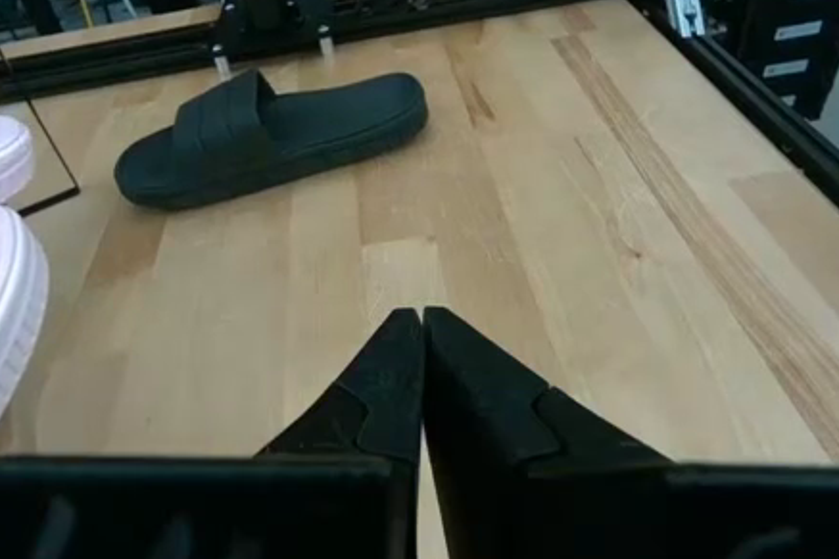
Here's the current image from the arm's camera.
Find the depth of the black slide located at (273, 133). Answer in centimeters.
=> 45.2 centimeters
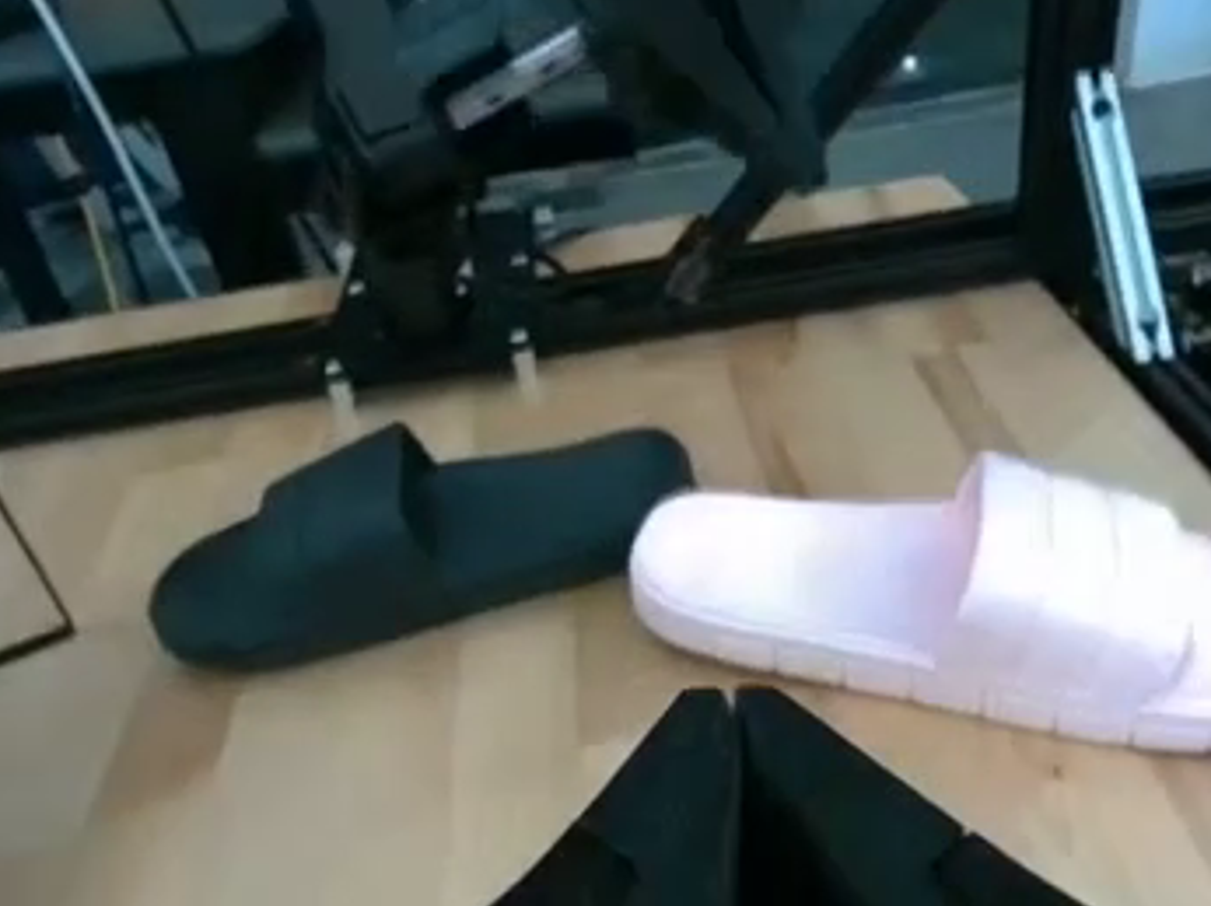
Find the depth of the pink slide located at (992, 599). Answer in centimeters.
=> 37.1 centimeters
